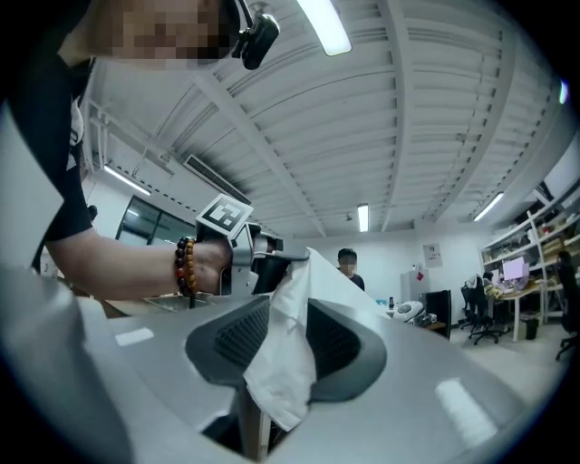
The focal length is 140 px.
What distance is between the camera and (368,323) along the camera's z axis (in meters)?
0.062

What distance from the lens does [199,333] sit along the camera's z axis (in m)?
0.048

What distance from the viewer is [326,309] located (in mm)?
86

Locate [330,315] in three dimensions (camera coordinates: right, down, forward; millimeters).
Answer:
(27, 58, 76)

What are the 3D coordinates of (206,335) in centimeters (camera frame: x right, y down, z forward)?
(-3.8, 5.1, 4.8)

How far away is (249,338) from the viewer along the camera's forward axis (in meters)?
0.075

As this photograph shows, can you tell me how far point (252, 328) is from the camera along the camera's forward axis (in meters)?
0.080

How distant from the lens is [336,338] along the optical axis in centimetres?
6.5

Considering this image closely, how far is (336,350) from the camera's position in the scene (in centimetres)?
6.1

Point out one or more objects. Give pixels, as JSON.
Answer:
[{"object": "cloth", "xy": [281, 381]}]

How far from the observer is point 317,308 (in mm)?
91
